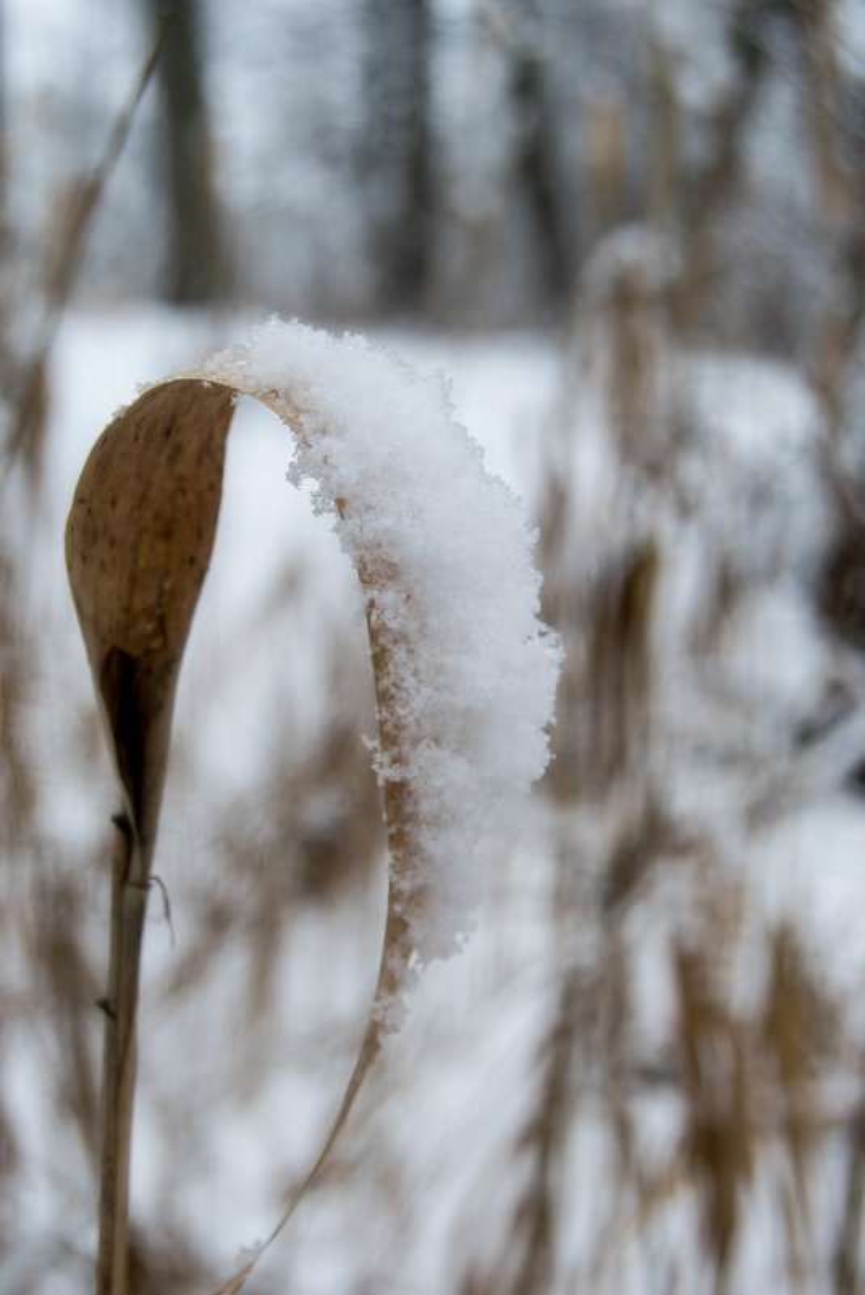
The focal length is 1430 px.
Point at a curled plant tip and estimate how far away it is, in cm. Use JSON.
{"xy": [144, 569], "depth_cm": 25.7}
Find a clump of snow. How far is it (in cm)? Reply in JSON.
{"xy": [422, 597], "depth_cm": 22.1}
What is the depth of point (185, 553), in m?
0.260
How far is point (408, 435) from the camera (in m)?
0.226
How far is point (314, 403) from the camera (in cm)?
22.4
